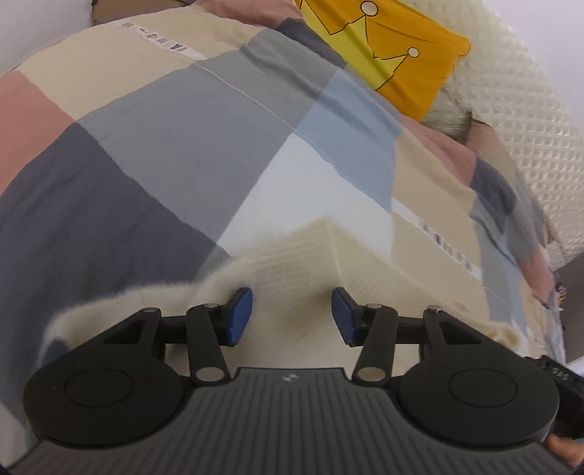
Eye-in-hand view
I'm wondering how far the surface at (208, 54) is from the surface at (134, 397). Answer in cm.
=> 41.2 centimetres
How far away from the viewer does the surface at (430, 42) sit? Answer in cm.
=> 54.0 centimetres
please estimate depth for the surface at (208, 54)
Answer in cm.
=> 32.4 centimetres
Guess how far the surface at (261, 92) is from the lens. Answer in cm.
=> 33.2 centimetres
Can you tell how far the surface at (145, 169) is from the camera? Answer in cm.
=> 18.6 centimetres
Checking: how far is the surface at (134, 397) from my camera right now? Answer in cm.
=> 4.6 centimetres
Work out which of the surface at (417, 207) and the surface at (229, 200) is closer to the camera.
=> The surface at (229, 200)
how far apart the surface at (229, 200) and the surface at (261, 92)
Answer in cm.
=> 19.8 centimetres
